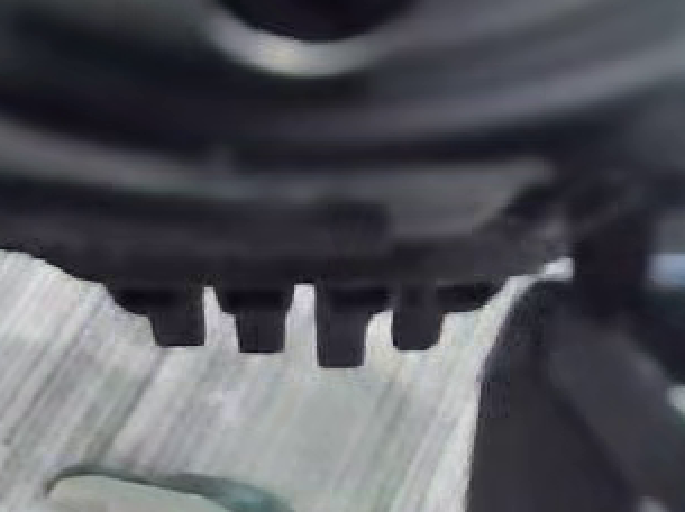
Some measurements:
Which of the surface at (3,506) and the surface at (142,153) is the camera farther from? The surface at (3,506)
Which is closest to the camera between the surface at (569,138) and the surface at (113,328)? The surface at (569,138)
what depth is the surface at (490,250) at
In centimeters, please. 6.7 cm
